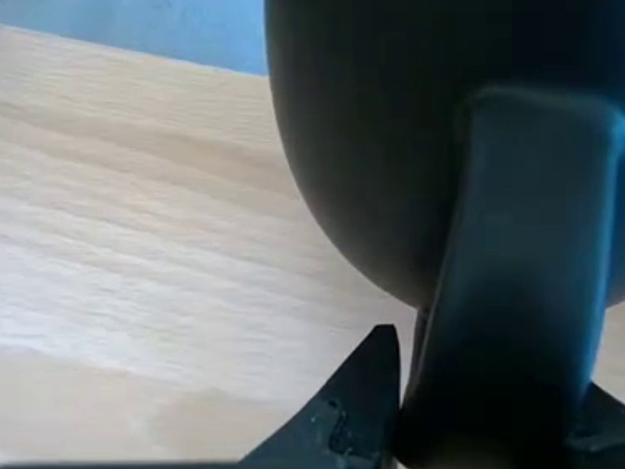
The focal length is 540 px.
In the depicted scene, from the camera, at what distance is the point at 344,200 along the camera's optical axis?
3.30 inches

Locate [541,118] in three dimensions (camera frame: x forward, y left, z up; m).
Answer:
(0.059, -0.026, 0.013)

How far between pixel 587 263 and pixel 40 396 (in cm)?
16.4

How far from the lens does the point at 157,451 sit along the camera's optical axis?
0.161m

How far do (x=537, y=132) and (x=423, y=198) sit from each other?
1.9 centimetres

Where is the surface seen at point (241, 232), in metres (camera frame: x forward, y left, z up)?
(0.185, 0.023, 0.001)

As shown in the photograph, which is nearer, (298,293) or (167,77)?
(298,293)

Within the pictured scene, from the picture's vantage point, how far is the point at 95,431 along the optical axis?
0.164m

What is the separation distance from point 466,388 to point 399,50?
41mm

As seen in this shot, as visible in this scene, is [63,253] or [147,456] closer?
[147,456]

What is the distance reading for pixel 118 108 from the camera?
206 millimetres

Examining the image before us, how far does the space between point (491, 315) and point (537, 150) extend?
19 mm

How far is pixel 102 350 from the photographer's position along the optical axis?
173mm

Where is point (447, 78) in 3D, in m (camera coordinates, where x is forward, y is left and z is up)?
(0.062, -0.016, 0.018)

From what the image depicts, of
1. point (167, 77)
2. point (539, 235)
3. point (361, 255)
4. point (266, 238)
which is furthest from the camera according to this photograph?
point (167, 77)

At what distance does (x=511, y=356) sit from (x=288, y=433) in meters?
0.028

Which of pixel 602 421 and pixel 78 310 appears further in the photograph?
pixel 78 310

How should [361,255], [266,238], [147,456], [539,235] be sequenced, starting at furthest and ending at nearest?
[266,238] > [147,456] > [361,255] > [539,235]

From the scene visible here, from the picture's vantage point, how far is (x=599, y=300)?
2.26 inches

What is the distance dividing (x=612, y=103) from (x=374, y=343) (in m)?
0.054

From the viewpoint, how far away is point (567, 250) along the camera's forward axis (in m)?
0.057

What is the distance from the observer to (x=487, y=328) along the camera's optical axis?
6.0cm

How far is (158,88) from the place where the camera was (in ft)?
0.683
